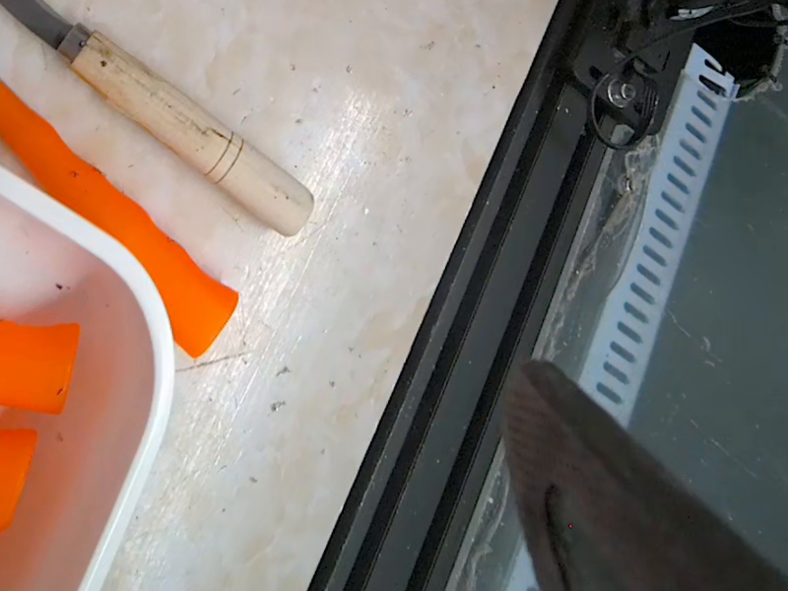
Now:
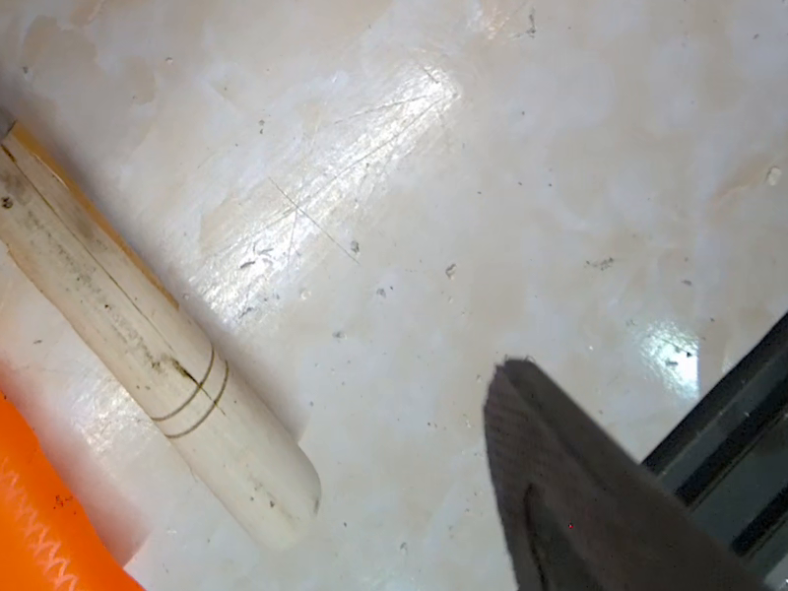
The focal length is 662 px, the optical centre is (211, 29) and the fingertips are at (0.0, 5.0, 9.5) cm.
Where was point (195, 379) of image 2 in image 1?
[227, 138]
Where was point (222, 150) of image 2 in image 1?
[205, 29]
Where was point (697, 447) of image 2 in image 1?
[517, 141]
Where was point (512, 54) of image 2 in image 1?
out of view
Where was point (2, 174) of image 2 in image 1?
[98, 49]
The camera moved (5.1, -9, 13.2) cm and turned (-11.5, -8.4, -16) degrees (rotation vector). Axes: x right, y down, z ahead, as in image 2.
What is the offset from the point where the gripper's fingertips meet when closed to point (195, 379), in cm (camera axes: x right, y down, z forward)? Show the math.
In image 1: (227, 138)
Lens distortion: small
Corrected for the turn = (227, 138) rotated by (11.5, 8.4, 16) degrees = (311, 20)
Shift in y = 20 - 379 = -359 px
Pixels from centre = 20 - 29 = -9 px
Depth = (focal length * move down - pixels from centre * move ahead) / shift = (662 * (-9) - (-9) * 13.2) / (-359) = (-5958 - (-118.8)) / (-359) = -5839.2 / (-359) = 16.3 cm
Right of the camera ≈ -0.4 cm
Down from the camera ≈ 8.1 cm
From the fingertips = (right, down, depth) - fingertips = (-0.4, 8.1, 16.3) - (0.0, 5.0, 9.5) = (-0.4, 3.1, 6.8) cm
Between the fingers? no
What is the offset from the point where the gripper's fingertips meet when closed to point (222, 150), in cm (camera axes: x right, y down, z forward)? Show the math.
In image 1: (205, 29)
Lens distortion: small
Corrected for the turn = (205, 29) rotated by (11.5, 8.4, 16) degrees = (322, -93)
Shift in y = -93 - 150 = -243 px
Pixels from centre = -93 - 29 = -122 px
Depth = (focal length * move down - pixels from centre * move ahead) / shift = (662 * (-9) - (-122) * 13.2) / (-243) = (-5958 - (-1610.4)) / (-243) = -4347.6 / (-243) = 17.9 cm
Right of the camera ≈ 0.3 cm
Down from the camera ≈ 3.1 cm
From the fingertips = (right, down, depth) - fingertips = (0.3, 3.1, 17.9) - (0.0, 5.0, 9.5) = (0.3, -1.9, 8.4) cm
Between the fingers? no
